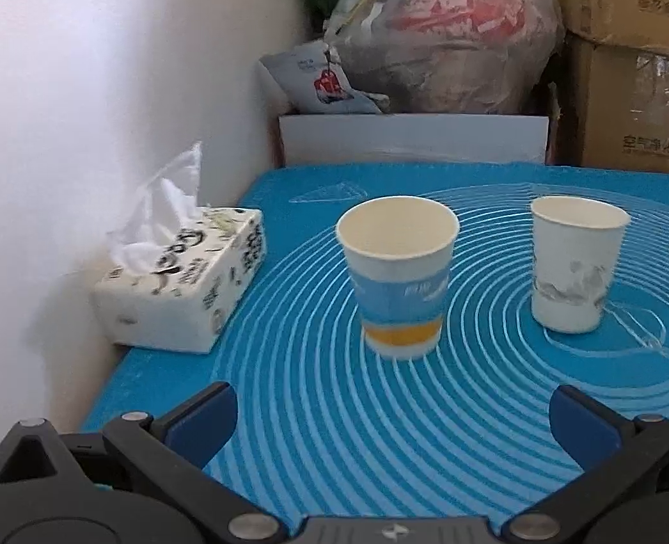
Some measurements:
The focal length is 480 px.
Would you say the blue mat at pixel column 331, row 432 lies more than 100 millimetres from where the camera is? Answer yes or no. yes
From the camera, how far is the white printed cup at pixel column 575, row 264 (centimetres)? Close to 26.5 centimetres.
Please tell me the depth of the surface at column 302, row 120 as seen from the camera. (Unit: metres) 0.620 metres from the camera.
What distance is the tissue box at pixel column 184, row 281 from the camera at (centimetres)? That's 29.9 centimetres.
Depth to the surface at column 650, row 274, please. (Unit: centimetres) It's 34.3 centimetres away.
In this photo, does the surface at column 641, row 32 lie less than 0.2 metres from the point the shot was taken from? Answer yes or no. no
